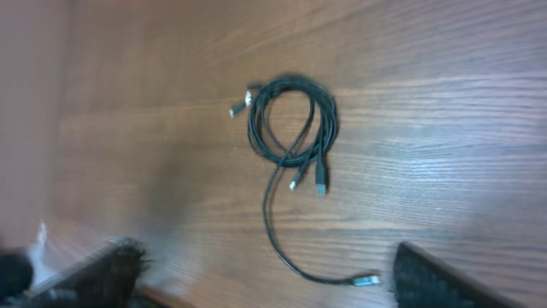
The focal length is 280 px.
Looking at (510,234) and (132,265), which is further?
(510,234)

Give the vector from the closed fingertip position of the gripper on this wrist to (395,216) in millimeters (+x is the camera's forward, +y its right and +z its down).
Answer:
(213, 138, 37)

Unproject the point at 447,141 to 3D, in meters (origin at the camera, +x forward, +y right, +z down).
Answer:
(0.289, 0.185, -0.012)

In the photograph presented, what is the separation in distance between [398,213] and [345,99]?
15.0 centimetres

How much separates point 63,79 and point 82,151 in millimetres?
294

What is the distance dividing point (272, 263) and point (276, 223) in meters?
0.055

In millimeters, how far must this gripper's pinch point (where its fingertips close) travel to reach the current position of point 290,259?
298

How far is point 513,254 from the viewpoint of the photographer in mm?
251

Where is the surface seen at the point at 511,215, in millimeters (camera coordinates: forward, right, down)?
(255, 223, 58)

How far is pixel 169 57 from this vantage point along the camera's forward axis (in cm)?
56.5

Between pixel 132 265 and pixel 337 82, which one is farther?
pixel 337 82

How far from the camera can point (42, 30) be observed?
2.751 ft

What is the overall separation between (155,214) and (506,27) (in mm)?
579

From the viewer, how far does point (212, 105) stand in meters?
0.483

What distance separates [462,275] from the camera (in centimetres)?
26.9

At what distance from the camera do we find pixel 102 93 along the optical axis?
0.702 m

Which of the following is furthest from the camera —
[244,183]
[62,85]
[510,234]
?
[62,85]

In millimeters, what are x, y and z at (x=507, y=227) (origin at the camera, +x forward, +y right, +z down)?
(255, 219, 69)

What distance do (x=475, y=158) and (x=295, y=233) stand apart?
223 mm

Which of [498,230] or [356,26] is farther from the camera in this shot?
[356,26]

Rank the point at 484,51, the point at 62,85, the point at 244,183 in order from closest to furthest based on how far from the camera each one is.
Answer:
1. the point at 484,51
2. the point at 244,183
3. the point at 62,85

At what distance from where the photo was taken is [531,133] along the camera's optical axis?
253 millimetres

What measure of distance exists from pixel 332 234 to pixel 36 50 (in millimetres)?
1017

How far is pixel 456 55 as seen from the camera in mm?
293

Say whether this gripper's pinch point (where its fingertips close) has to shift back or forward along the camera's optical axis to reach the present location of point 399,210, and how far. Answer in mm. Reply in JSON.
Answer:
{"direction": "forward", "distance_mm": 212}

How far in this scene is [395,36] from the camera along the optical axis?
32.9 centimetres

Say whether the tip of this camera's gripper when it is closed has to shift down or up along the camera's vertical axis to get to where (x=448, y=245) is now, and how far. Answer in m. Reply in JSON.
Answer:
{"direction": "down", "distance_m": 0.060}
